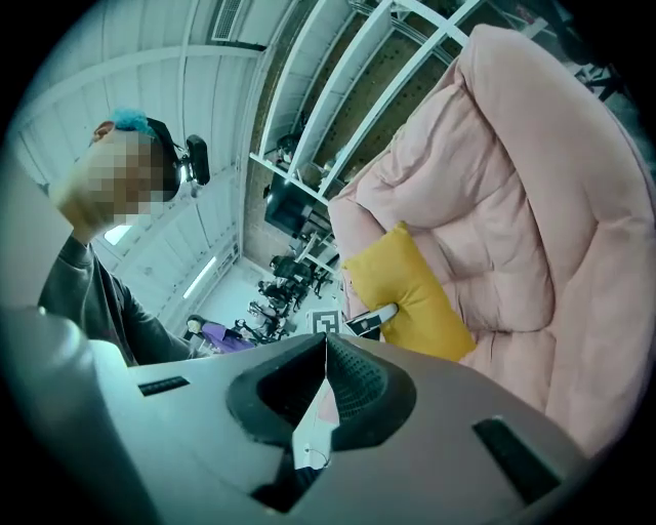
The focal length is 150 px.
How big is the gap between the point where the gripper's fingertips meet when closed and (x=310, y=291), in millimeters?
4116

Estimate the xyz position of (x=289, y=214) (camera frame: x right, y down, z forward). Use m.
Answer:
(-0.643, -0.761, 2.504)

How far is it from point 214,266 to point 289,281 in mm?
2358

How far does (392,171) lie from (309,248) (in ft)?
8.576

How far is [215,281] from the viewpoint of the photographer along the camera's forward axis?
436.4 centimetres

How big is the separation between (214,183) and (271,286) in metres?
2.835

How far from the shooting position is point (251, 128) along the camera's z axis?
181.2 centimetres

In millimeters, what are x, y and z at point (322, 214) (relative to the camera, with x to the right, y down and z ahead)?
(-96, -790, 2635)

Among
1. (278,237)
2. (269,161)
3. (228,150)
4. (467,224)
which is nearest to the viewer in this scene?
(467,224)

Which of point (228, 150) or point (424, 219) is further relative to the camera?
point (228, 150)

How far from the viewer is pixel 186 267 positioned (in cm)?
287.9

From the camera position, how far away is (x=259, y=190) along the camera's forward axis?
2.821 metres

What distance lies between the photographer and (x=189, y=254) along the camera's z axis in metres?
2.789

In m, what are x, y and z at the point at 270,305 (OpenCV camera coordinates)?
(-1.667, 1.298, 4.227)

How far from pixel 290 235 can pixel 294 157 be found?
5.337 ft

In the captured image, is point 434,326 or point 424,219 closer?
point 434,326

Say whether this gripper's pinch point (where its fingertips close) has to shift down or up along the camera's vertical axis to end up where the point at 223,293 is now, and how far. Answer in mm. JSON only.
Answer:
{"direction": "down", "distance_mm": 1045}

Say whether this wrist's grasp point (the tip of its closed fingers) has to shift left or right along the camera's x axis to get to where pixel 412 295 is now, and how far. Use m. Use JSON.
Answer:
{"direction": "right", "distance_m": 0.190}

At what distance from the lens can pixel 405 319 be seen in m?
0.309

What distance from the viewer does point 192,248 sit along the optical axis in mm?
2800

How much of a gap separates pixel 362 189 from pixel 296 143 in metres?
1.525

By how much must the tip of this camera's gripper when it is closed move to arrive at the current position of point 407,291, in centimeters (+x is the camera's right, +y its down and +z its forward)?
(18.0, 1.6, 20.5)

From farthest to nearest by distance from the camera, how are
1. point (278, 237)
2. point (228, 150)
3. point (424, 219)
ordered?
point (278, 237), point (228, 150), point (424, 219)

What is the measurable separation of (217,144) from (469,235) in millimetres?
3115

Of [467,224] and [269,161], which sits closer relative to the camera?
[467,224]

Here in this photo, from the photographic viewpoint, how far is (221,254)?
416.0cm

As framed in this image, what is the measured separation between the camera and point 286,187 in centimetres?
208.6
